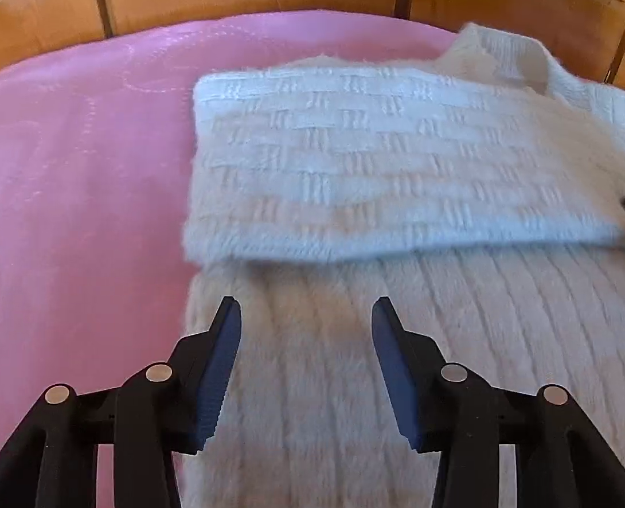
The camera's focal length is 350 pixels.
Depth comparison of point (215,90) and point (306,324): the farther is point (215,90).
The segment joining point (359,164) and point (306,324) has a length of 77 mm.
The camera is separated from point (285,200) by 151 mm.
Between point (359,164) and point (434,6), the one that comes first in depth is point (359,164).
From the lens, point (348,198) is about 151 mm away.
